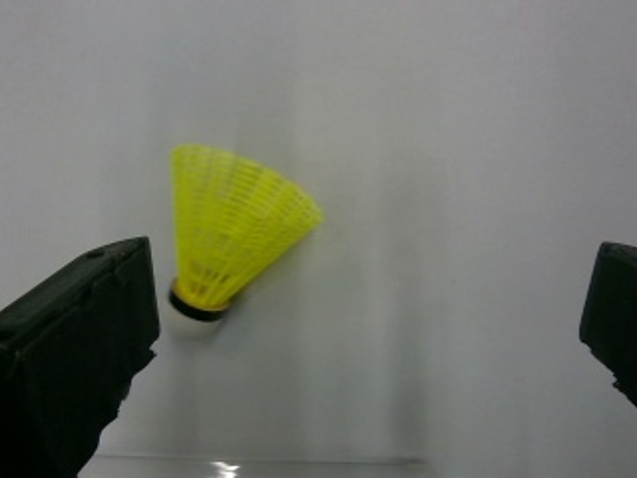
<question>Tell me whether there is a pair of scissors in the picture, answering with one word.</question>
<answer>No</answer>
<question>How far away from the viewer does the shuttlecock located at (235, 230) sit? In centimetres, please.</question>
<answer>Maybe 19.0cm.</answer>
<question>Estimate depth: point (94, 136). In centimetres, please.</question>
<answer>21.9cm from the camera.</answer>
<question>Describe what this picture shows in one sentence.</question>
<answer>A yellow shuttlecock with a white tip and a black band lies on a pale, smooth surface between two dark gripper fingers.</answer>
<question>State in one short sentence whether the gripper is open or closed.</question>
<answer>The gripper is open.</answer>
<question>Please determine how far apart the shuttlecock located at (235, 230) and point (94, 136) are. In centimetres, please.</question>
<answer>The distance is about 9.5cm.</answer>
